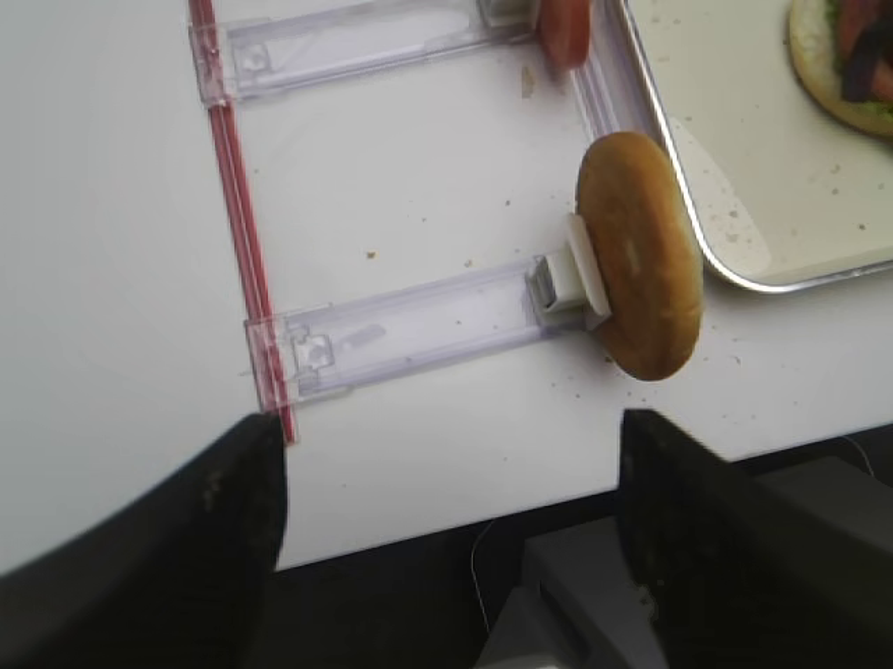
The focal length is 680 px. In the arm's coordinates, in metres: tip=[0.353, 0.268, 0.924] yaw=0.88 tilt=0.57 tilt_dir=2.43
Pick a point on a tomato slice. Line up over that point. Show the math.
Tomato slice: at (565, 24)
Going straight down, the gripper lands at: (440, 445)
Error right in the picture: about 0.049 m
Error up in the picture: about 0.162 m
Picture right, in the arm's axes = (cos(yaw), sin(yaw)) = (cos(0.88), sin(0.88)) = (0.637, 0.771)
Picture up, in the arm's axes = (-sin(yaw), cos(yaw)) = (-0.771, 0.637)
Move = error right * picture right + error up * picture up = 0.049 * (0.637, 0.771) + 0.162 * (-0.771, 0.637) = (-0.094, 0.141) m
Goal = tip + move = (0.353, 0.268) + (-0.094, 0.141) = (0.259, 0.409) m
Distance to move = sqrt((-0.094)^2 + 0.141^2) = 0.169 m
Lined up before moving (within 0.02 m)? 0.169 >= 0.02, so no
